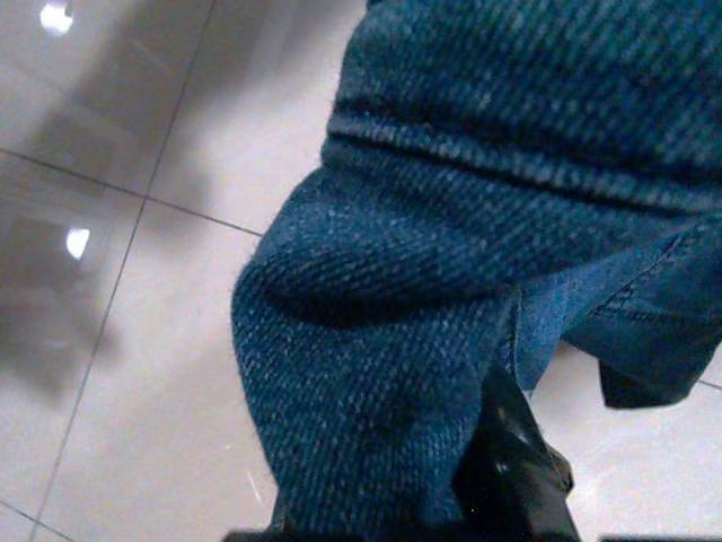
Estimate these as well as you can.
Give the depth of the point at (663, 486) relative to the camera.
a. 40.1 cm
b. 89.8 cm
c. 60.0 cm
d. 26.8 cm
c
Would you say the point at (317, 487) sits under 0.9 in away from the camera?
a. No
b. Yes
a
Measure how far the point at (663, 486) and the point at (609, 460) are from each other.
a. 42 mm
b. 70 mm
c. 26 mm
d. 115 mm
b
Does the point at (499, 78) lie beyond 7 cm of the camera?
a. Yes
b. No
b
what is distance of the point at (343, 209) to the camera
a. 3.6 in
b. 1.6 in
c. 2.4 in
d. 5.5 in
c
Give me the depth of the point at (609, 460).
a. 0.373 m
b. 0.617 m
b
